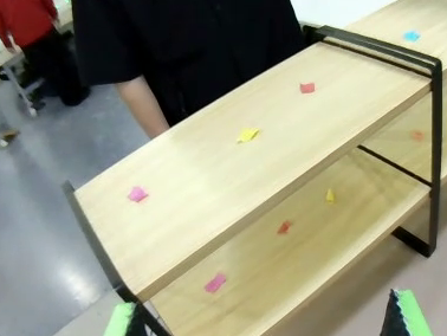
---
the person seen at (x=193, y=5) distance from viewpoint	716 mm.
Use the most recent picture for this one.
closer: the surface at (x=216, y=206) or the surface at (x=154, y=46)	The surface at (x=216, y=206).
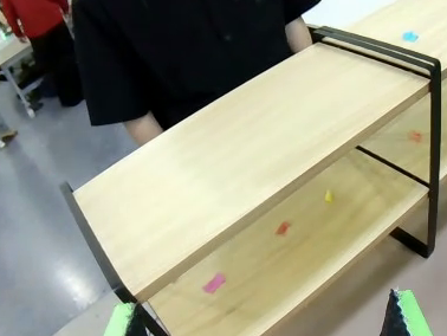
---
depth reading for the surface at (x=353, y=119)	430 mm.
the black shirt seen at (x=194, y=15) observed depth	675 mm.
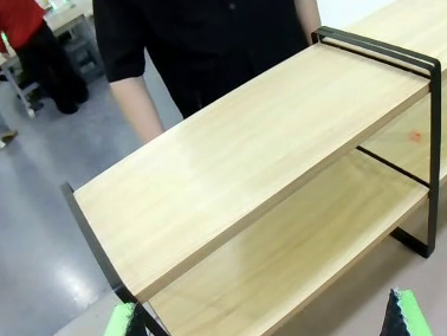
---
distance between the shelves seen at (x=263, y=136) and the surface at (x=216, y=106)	99 mm.
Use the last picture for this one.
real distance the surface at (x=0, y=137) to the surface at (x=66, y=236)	1740 mm.
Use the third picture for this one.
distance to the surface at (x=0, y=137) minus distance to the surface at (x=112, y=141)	508 mm.
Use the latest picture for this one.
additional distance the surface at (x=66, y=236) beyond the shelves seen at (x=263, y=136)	1897 mm.
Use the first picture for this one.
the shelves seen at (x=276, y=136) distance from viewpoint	447 mm.
